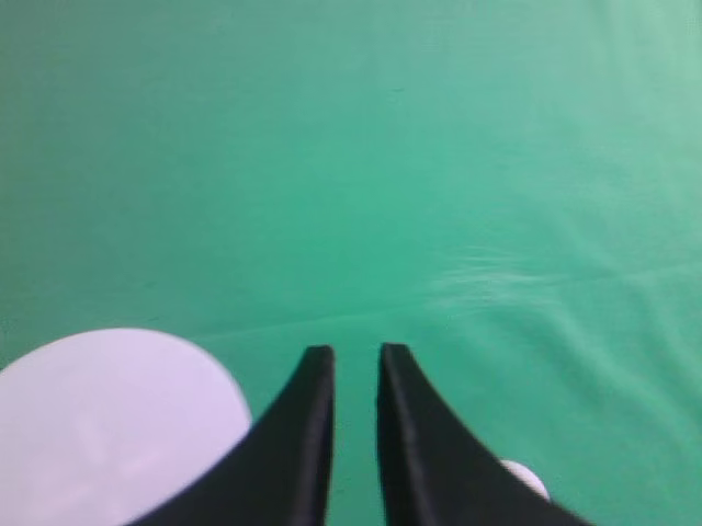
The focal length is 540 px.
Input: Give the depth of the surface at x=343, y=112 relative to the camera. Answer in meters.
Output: 0.273m
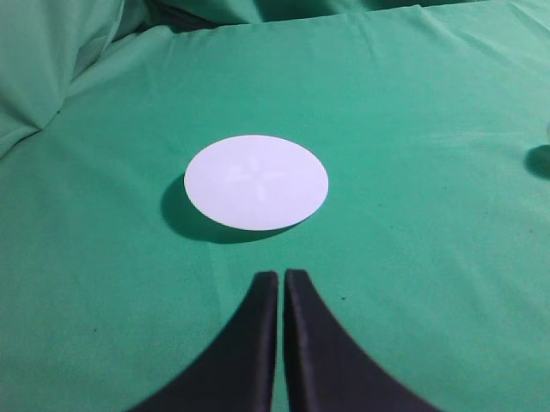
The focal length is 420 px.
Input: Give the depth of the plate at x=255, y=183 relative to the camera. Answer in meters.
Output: 0.346m
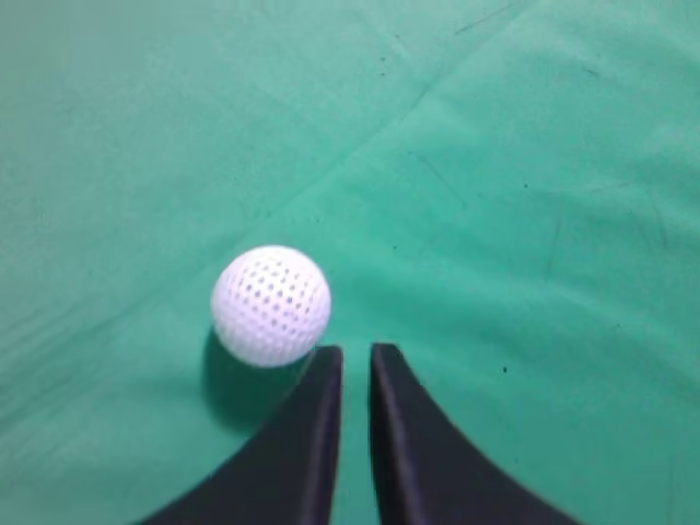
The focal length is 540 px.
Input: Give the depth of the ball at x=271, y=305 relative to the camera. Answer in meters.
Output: 0.162m
